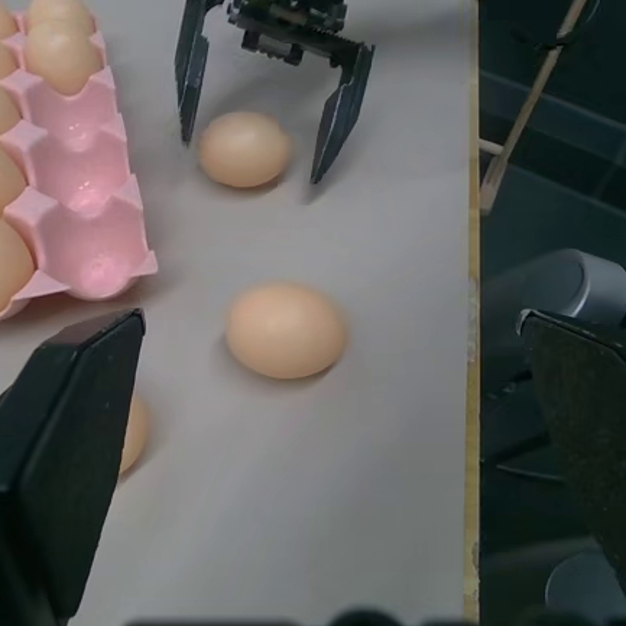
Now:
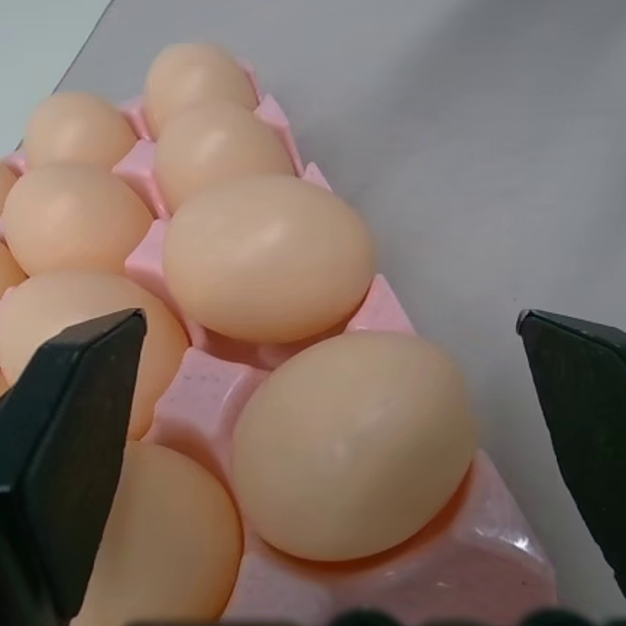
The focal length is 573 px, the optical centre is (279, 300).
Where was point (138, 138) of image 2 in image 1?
[18, 32]
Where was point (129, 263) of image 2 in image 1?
[0, 84]
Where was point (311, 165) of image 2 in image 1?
[107, 68]
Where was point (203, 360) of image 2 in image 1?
[28, 126]
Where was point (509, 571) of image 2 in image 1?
[127, 211]
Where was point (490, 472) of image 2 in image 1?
[133, 182]
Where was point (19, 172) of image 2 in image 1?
out of view
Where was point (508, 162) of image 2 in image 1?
[217, 105]
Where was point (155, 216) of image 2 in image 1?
[19, 71]
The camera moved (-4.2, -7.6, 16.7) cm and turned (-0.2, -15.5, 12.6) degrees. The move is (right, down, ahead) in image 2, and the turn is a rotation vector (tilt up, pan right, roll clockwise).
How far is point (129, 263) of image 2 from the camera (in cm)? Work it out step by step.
In image 1: (0, 84)
Lens distortion: small
Corrected for the turn = (0, 84) rotated by (0.2, 15.5, -12.6) degrees = (136, 146)
Disparity in y = 146 - 263 = -117 px
Pixels from centre = 146 - 300 = -154 px
Depth = (focal length * move down - pixels from centre * move ahead) / disparity = (573 * (-7.6) - (-154) * 16.7) / (-117) = (-4354.8 - (-2571.8)) / (-117) = -1783 / (-117) = 15.2 cm
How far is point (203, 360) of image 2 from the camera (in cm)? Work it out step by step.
In image 1: (28, 126)
Lens distortion: small
Corrected for the turn = (28, 126) rotated by (0.2, 15.5, -12.6) degrees = (167, 176)
Disparity in y = 176 - 360 = -184 px
Pixels from centre = 176 - 300 = -124 px
Depth = (focal length * move down - pixels from centre * move ahead) / disparity = (573 * (-7.6) - (-124) * 16.7) / (-184) = (-4354.8 - (-2070.8)) / (-184) = -2284 / (-184) = 12.4 cm
